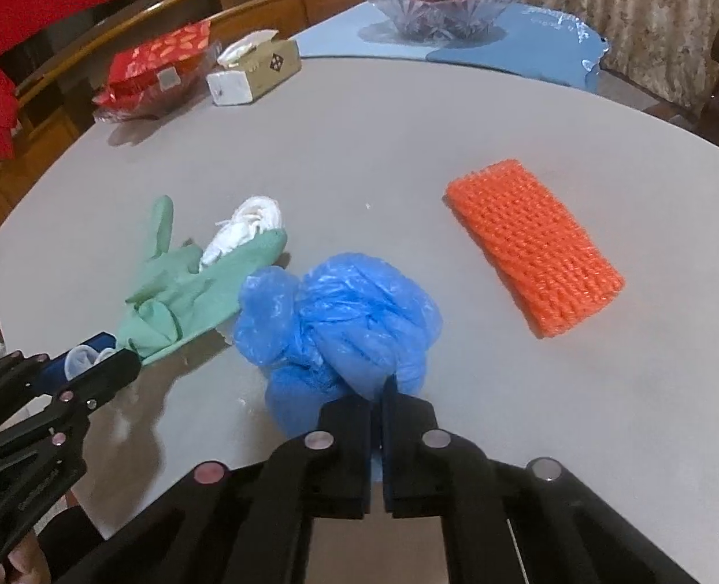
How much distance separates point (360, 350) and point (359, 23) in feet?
2.492

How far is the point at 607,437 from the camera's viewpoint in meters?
0.142

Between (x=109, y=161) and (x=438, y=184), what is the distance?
52.6 centimetres

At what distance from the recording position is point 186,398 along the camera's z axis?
0.200 meters

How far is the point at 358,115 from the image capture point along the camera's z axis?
347 millimetres

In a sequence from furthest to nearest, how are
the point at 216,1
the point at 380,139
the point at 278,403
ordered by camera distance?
1. the point at 216,1
2. the point at 380,139
3. the point at 278,403

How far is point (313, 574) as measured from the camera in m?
0.134

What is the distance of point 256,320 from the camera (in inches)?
5.44

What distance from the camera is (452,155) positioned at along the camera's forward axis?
0.284 meters

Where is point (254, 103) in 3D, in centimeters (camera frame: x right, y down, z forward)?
(-14.7, -25.7, 42.4)

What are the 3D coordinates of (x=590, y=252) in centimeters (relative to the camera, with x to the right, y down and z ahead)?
(14.3, -2.4, 18.7)

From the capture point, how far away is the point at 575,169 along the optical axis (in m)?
0.252

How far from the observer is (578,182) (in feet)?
0.796

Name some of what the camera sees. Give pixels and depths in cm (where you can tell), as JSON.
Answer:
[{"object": "orange foam net sleeve", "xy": [536, 243]}, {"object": "tissue box", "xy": [258, 70], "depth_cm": 39.5}, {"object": "glass fruit bowl", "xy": [444, 10]}, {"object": "crumpled blue plastic bag", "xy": [340, 325], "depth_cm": 12.6}]

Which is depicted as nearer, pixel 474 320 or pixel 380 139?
pixel 474 320

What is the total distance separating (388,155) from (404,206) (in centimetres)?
6.9

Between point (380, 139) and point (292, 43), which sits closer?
point (380, 139)

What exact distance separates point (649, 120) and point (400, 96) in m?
0.313
